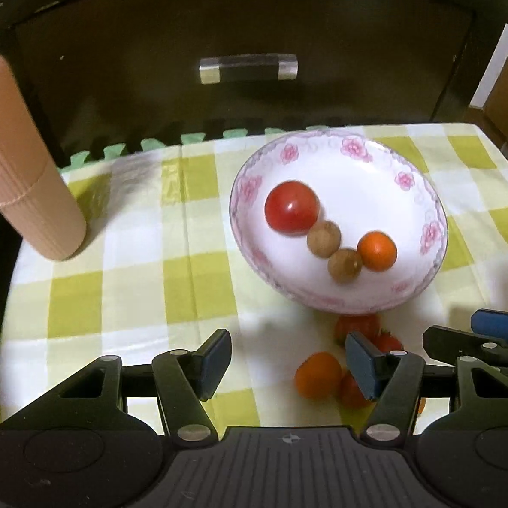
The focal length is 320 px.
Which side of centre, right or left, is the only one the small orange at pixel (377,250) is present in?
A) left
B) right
B
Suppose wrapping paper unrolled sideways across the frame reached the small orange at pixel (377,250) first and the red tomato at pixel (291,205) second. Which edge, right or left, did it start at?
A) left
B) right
B
